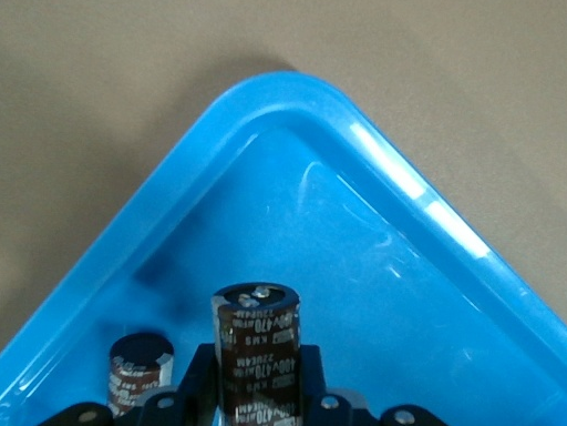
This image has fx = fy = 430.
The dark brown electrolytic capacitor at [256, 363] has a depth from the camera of 13.2 centimeters.
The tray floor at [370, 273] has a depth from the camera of 21.5 centimeters.
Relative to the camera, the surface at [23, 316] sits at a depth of 20.6 centimeters.
